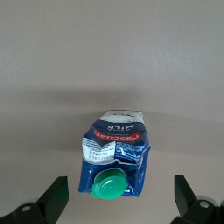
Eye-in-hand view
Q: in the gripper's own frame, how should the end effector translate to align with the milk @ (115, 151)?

Left by 0.6 cm / up by 1.9 cm.

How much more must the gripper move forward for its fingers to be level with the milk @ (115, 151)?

1.9 cm.

